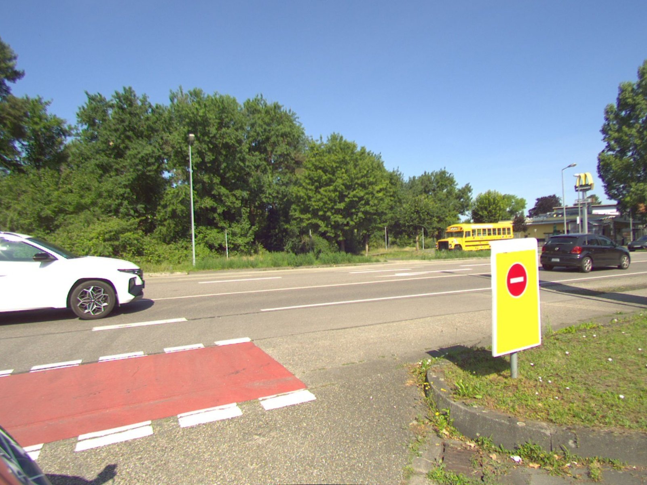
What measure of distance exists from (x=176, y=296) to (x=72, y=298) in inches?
97.5

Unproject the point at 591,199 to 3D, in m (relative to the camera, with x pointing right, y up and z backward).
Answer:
(30.08, 4.68, -45.25)

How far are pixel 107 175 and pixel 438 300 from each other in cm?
3311

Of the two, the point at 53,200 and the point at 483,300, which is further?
the point at 53,200

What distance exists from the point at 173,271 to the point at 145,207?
1165cm

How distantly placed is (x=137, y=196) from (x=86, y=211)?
6164 millimetres

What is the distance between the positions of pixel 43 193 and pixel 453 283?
27.9 m

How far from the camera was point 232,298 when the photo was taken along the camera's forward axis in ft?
28.9

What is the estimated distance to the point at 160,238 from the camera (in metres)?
31.8

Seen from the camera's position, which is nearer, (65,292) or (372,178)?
(65,292)

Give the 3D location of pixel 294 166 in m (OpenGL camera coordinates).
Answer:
(-3.09, 7.73, -42.37)

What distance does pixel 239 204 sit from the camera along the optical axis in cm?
3371

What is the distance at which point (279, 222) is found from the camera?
136 ft

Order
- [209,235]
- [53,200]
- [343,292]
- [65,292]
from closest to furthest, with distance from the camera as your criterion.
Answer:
[65,292]
[343,292]
[53,200]
[209,235]

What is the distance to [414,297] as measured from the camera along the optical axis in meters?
8.77

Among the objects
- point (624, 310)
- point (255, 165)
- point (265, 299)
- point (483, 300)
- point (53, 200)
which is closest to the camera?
point (624, 310)

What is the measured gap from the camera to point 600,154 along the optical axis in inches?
2286

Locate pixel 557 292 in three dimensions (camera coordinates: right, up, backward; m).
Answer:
(5.35, -1.11, -9.23)

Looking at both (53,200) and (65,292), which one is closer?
(65,292)

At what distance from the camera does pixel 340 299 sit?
8.48 meters

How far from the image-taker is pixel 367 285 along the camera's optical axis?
1123 centimetres

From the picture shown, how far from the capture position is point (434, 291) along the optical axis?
31.6 ft

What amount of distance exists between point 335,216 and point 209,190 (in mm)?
11647
